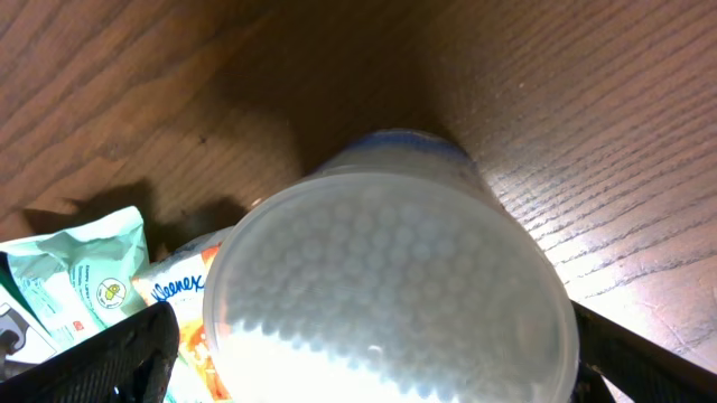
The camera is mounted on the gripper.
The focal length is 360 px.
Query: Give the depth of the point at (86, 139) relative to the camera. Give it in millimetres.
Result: 170 mm.
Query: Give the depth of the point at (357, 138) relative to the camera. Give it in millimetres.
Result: 147 mm.
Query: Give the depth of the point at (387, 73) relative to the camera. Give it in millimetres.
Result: 137 mm.
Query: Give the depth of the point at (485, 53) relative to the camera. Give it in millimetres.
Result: 129 mm.
